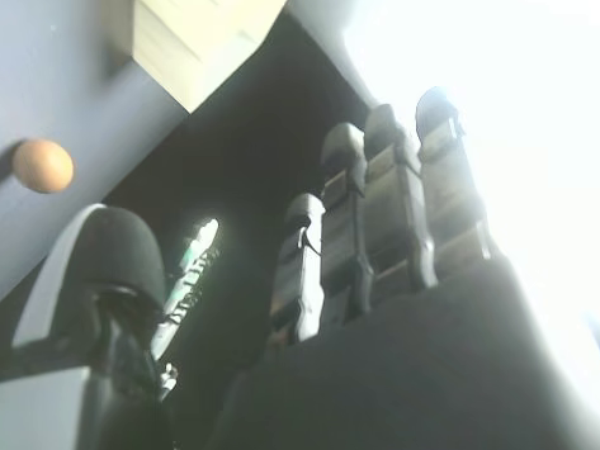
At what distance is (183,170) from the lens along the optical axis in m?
0.94

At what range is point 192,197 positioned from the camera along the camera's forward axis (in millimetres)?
948

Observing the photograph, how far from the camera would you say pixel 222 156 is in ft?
3.02

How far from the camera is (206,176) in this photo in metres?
0.94

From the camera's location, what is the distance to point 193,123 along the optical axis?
914mm
